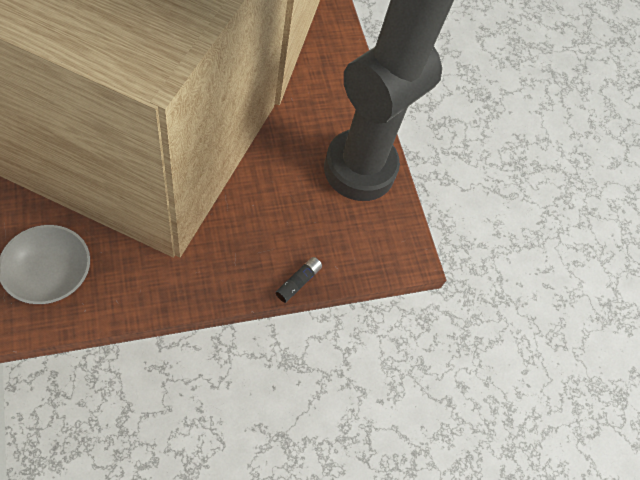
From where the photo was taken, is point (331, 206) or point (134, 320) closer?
point (134, 320)

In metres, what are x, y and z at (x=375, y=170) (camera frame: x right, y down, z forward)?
(0.071, -0.089, 0.861)

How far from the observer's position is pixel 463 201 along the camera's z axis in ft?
6.246

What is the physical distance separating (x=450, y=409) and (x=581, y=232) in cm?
67.1

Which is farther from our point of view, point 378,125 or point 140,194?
point 378,125

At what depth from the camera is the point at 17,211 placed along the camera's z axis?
813 mm

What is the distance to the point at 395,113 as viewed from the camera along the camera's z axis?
720 millimetres

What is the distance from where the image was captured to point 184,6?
2.025 feet

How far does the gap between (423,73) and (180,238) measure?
0.329 metres

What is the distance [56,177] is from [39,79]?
184mm

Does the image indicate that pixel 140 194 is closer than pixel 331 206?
Yes

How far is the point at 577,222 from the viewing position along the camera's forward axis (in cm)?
192.6

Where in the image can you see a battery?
(298,279)

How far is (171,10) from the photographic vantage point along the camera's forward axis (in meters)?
0.613

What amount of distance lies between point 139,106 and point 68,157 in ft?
0.590

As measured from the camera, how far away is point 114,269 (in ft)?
2.614

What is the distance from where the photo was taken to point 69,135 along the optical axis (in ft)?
2.181

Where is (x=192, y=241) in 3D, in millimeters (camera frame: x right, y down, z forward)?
(-156, 2, 827)
